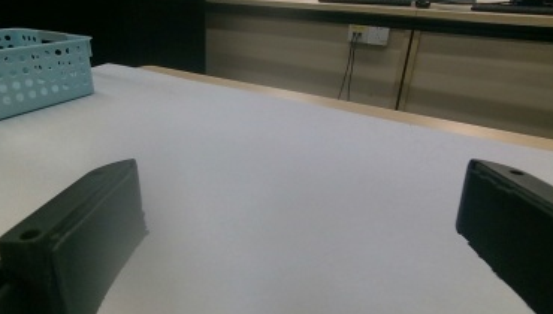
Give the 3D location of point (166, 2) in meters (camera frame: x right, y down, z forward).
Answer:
(-0.405, -0.570, 1.165)

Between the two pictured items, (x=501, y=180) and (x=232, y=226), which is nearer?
(x=501, y=180)

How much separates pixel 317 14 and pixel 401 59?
1.341ft

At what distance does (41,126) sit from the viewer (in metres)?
0.38

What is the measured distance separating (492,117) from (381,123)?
3.965 feet

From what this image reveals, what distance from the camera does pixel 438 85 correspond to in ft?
4.54

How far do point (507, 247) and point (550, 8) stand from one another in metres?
1.68

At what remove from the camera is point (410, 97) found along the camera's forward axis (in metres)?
1.45

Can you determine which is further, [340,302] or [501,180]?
[340,302]

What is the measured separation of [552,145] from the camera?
0.42 meters

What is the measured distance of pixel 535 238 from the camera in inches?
2.77

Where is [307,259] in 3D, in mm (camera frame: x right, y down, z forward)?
(20, 66, 214)

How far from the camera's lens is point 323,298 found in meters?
0.19

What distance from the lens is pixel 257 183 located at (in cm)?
29.0

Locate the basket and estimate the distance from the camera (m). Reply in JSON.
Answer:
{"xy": [20, 74], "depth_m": 0.393}

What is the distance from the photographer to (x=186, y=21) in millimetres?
1284

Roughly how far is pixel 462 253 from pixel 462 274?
0.02 metres

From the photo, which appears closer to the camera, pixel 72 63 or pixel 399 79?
pixel 72 63
